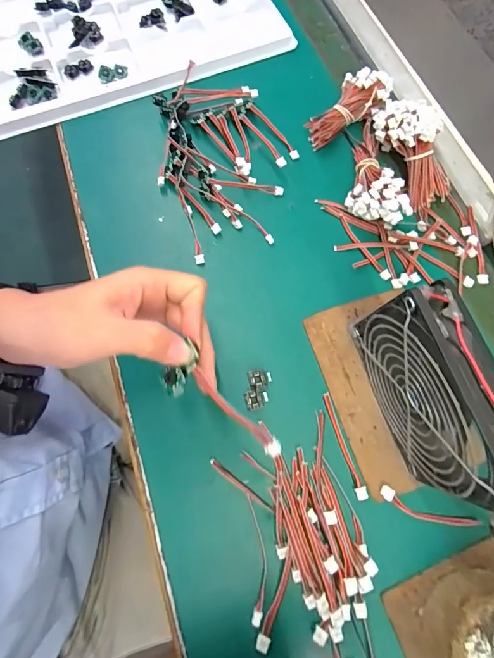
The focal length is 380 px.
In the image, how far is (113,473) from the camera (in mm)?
493

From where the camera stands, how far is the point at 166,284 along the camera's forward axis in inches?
9.16

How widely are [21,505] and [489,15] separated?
700 mm

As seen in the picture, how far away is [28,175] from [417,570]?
0.942m

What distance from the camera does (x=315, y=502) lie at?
0.310 metres

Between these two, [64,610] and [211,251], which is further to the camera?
[64,610]

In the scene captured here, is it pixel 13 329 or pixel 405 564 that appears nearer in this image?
pixel 13 329

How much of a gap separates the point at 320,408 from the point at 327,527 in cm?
7.8

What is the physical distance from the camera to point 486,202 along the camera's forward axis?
351 mm

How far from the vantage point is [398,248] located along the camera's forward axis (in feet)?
1.139

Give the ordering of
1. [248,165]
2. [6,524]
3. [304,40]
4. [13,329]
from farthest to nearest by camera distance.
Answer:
1. [304,40]
2. [248,165]
3. [6,524]
4. [13,329]

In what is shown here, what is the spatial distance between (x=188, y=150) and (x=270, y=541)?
32.9 cm

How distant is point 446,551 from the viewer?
1.029 ft

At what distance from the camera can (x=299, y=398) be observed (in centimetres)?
32.6

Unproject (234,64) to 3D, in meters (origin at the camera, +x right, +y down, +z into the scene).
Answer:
(-0.015, -0.307, 0.382)

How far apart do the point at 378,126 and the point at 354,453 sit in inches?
11.43

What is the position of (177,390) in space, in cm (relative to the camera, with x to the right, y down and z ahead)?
(-4.0, 3.1, 23.1)

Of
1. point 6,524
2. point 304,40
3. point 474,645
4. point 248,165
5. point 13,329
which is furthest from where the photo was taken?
point 304,40

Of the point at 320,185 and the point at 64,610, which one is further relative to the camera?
the point at 64,610

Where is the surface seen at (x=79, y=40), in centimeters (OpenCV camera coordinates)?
(-19.5, -33.6, 37.6)

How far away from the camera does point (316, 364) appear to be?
0.331 metres

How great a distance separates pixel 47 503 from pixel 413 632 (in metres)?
0.262

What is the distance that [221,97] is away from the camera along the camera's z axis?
1.193 feet
